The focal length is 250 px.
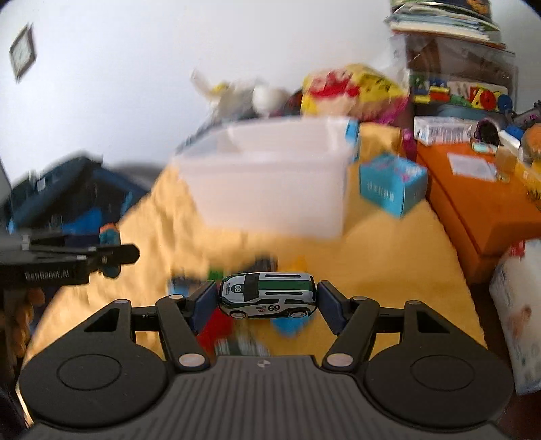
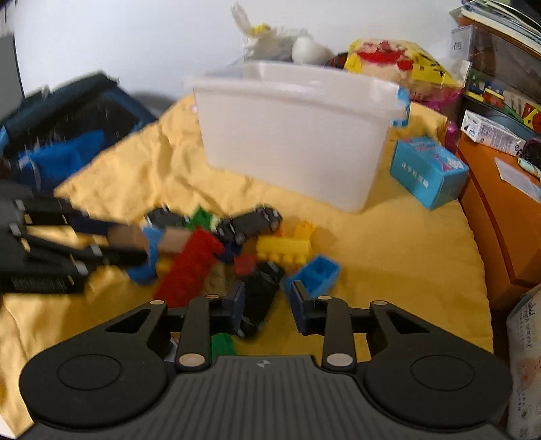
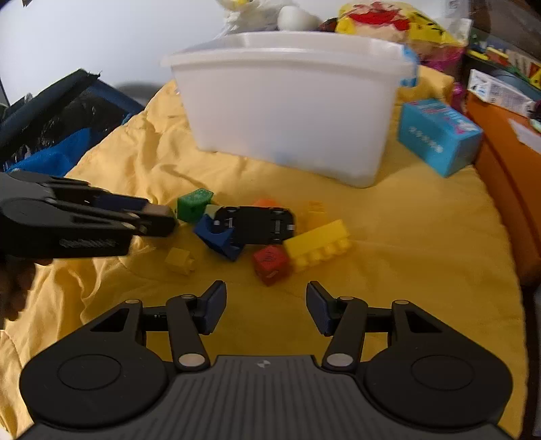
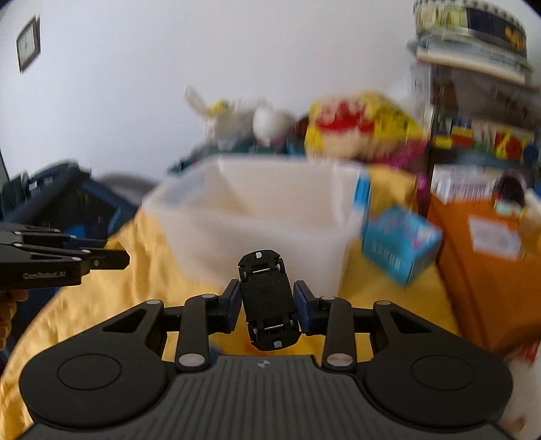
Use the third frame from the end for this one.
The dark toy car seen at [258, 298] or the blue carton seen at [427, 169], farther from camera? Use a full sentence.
Between the dark toy car seen at [258, 298] and the blue carton seen at [427, 169], the greater distance from the camera belongs to the blue carton.
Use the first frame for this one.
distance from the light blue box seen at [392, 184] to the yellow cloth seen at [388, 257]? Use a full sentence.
As the crow flies, the light blue box seen at [392, 184] to the yellow cloth seen at [388, 257] is 126mm.
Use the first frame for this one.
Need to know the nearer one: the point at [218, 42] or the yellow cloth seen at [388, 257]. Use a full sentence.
Comparing how far the point at [218, 42] and the yellow cloth seen at [388, 257] are from the camera, the nearer is the yellow cloth seen at [388, 257].
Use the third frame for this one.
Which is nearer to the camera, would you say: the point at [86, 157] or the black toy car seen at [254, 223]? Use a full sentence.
Between the point at [86, 157] and the black toy car seen at [254, 223], the lens is nearest to the black toy car seen at [254, 223].
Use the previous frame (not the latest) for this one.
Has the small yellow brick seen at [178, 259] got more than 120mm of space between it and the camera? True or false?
true
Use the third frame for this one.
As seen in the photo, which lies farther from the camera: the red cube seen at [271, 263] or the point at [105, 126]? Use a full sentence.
Of the two, the red cube seen at [271, 263] and the point at [105, 126], the farther is the point at [105, 126].
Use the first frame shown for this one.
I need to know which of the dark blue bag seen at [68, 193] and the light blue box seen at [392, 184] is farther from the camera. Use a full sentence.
For the dark blue bag seen at [68, 193] versus the light blue box seen at [392, 184], the deeper object is the dark blue bag.
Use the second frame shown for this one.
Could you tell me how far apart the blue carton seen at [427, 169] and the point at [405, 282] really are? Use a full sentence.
The distance from the blue carton seen at [427, 169] to the point at [405, 282] is 174mm.
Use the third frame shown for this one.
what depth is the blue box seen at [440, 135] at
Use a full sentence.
The blue box seen at [440, 135] has a depth from the camera of 242mm.
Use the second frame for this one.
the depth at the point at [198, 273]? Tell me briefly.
The point at [198, 273] appears at a camera distance of 192mm.
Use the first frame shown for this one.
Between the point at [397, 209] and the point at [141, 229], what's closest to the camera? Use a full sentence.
Between the point at [397, 209] and the point at [141, 229], the one more in the foreground is the point at [397, 209].
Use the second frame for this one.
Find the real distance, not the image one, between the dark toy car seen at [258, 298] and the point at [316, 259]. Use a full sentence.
The distance from the dark toy car seen at [258, 298] to the point at [316, 259] is 60mm.
